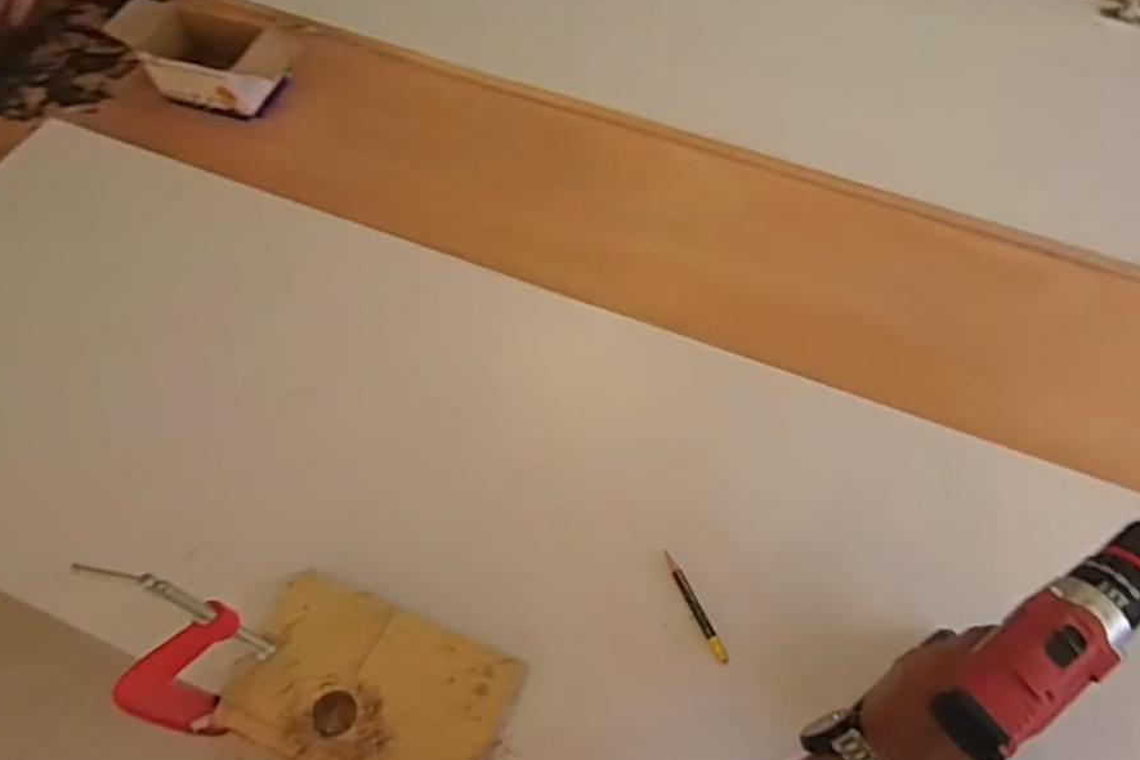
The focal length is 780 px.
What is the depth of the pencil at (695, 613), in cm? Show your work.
Edge pixels: (668, 554), (725, 664)
True size parallel to the image plane ~ 10.6 cm
Size in pixels = sqrt((725 - 668)**2 + (664 - 554)**2) = 124 px
Depth = focal length * true size / size in pixels = 780 * 10.6 / 124 = 66.7 cm
